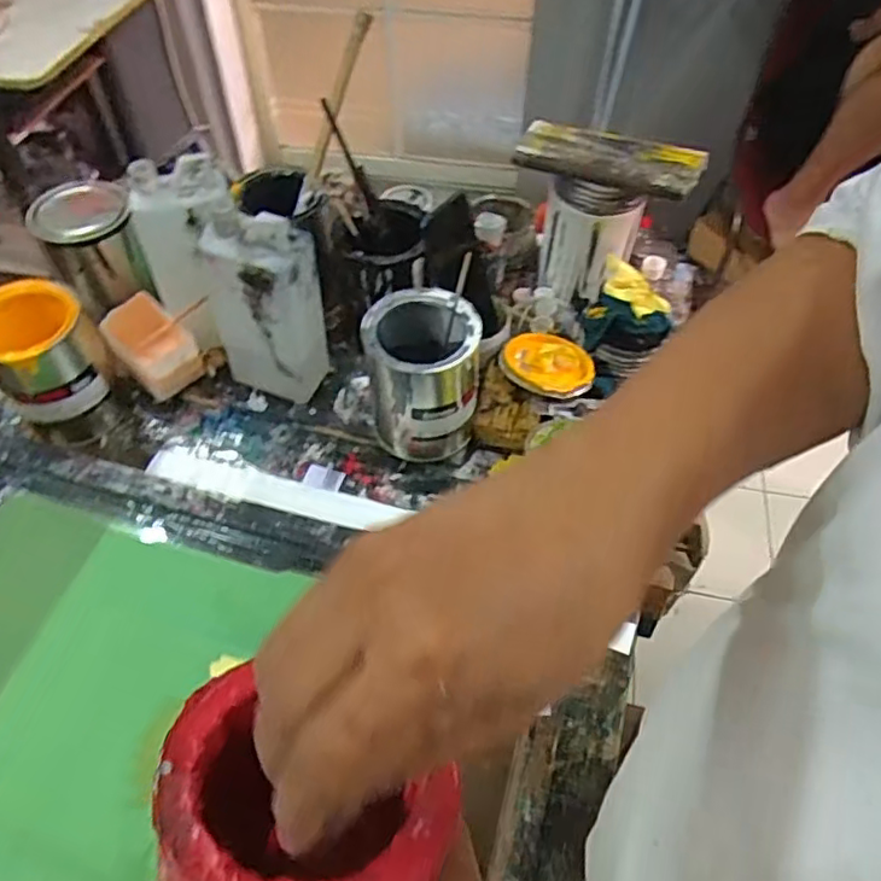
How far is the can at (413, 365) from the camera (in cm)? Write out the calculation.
Endpoints: (421, 288), (421, 463)
Physical size ≈ 17.8 cm
Size in the image = 463 − 288 = 175 px
Focal length ≈ 710 px
Depth = focal length × physical size ÷ size in the image = 710 × 17.8 ÷ 175 = 72.2 cm
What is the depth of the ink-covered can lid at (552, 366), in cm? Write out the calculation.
Endpoints: (500, 351), (594, 378)
Physical size ≈ 10.9 cm
Size in the image = √((594 − 500)² + (378 − 351)²) = 98 px
Depth = focal length × physical size ÷ size in the image = 710 × 10.9 ÷ 98 = 79.0 cm
